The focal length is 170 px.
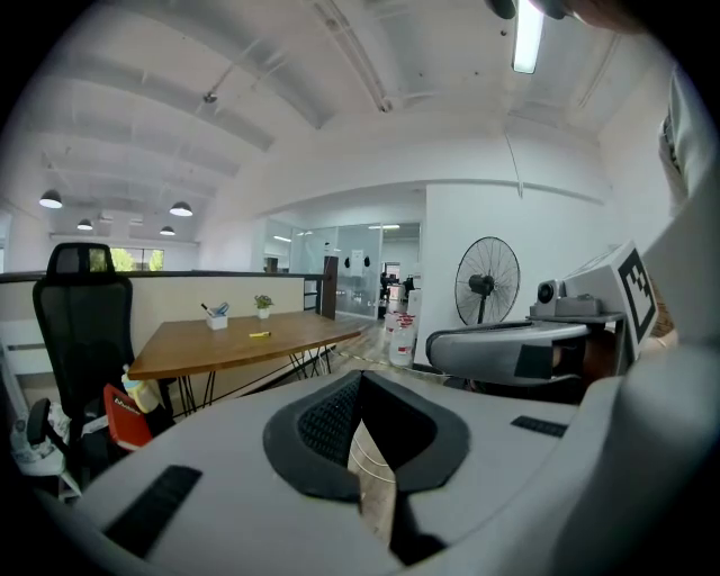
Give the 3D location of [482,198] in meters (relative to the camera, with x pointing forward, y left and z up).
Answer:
(1.431, -1.260, 0.918)

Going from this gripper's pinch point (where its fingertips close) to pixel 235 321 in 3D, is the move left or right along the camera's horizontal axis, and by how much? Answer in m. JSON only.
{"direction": "left", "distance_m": 0.755}

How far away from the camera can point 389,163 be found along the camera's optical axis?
179.2 cm

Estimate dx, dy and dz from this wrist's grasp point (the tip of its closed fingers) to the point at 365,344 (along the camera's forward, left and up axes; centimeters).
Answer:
(245.0, -5.5, -85.9)

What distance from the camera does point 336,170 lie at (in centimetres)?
210.3

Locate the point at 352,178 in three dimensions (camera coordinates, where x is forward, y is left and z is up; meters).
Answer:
(2.008, 0.110, 1.425)

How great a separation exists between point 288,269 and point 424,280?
400.5 cm

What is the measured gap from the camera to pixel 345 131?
2018 millimetres

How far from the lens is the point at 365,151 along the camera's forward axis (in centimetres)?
191.7

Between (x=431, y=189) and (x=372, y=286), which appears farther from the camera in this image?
(x=372, y=286)

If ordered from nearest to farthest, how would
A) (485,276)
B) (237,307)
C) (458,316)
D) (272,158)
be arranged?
(237,307) < (485,276) < (458,316) < (272,158)

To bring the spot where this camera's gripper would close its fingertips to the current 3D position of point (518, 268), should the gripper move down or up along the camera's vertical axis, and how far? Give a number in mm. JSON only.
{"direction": "up", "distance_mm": 205}

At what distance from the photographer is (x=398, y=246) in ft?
15.196

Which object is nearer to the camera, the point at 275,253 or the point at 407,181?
the point at 407,181

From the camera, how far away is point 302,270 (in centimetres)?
487.9

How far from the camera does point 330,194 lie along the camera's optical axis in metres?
2.182

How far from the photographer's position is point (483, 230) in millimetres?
1441

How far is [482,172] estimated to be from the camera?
1.375 metres

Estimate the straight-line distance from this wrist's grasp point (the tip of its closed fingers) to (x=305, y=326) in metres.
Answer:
0.887

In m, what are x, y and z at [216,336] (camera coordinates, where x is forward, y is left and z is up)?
(0.623, 0.662, -0.232)

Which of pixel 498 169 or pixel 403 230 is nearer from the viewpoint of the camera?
pixel 498 169

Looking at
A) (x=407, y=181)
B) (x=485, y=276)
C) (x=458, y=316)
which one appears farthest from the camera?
(x=407, y=181)

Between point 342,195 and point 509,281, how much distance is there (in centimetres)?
222.0

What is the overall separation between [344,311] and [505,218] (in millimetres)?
3927

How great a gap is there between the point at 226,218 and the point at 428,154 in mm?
4615

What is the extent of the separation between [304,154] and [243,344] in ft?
10.048

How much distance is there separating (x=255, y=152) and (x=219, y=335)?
4.109 m
